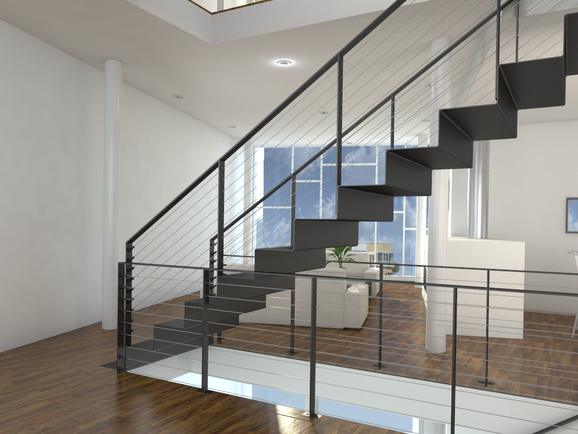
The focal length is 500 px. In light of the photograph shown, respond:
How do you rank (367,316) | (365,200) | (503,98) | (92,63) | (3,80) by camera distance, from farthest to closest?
(367,316) > (92,63) > (3,80) > (365,200) > (503,98)

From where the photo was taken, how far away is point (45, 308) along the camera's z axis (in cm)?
410

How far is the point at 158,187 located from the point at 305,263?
3.22m

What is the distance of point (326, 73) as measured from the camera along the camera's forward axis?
15.6ft

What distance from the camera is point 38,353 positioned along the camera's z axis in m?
3.64

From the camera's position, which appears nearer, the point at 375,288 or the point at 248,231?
the point at 375,288

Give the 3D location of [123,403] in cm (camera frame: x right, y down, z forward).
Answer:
(-88, 92, 267)

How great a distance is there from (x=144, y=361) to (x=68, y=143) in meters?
2.11

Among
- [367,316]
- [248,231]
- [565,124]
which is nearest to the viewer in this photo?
[367,316]

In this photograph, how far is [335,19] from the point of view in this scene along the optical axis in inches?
138

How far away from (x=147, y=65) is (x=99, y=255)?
184 cm

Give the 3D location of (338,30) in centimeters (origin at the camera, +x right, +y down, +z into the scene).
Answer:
(37, -148, 371)

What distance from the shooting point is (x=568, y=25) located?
2116mm

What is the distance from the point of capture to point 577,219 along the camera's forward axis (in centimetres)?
577

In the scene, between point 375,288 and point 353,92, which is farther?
point 375,288

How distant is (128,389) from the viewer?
290 centimetres

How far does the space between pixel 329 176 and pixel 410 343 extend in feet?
17.8

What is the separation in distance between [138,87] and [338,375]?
3695mm

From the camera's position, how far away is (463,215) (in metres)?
6.30

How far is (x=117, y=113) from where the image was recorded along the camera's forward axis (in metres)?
4.48

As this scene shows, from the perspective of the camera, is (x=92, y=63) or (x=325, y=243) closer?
(x=325, y=243)

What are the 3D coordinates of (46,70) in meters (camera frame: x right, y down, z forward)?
(-1.97, -1.29, 4.05)

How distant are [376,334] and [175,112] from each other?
12.3ft
